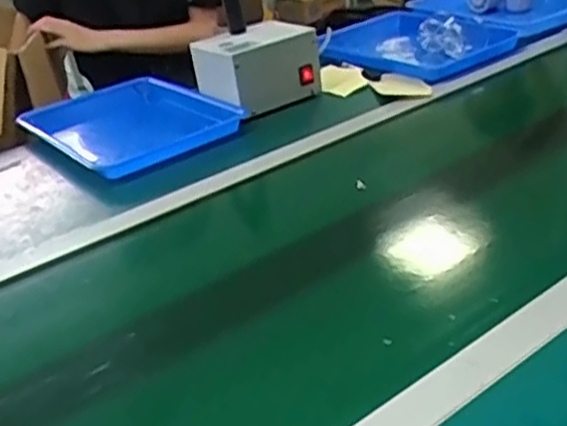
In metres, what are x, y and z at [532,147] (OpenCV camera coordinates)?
(0.483, -0.126, 1.348)

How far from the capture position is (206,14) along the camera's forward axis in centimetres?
141.8

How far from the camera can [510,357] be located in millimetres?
557

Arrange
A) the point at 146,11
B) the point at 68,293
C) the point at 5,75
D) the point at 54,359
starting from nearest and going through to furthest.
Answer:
the point at 54,359 → the point at 68,293 → the point at 5,75 → the point at 146,11

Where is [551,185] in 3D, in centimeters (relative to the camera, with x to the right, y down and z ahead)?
(60.7, -6.2, 157.1)

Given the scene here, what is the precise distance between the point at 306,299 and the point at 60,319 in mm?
231

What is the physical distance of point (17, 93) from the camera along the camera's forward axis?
122.6 cm

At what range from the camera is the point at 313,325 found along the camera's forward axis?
24.54 inches

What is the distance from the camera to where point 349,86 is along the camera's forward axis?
107.4 cm

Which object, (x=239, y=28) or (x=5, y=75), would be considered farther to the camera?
(x=5, y=75)

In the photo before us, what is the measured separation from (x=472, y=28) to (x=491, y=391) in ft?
2.52

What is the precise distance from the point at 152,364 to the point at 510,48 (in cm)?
85.9

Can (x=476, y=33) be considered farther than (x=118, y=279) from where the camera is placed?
Yes

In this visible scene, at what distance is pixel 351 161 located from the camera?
1.11 metres

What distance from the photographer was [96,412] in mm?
594

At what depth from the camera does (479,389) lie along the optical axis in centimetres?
51.5

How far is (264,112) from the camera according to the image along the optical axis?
1043 mm

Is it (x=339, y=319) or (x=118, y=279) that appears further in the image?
(x=118, y=279)

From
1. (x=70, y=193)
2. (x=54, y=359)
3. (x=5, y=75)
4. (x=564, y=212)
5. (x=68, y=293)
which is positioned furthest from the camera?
(x=564, y=212)

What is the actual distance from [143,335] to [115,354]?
0.094ft

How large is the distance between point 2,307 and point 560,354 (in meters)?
0.50

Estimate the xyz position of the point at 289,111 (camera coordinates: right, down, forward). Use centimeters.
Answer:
(1.0, -15.2, 105.4)

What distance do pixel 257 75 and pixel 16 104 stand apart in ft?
1.55
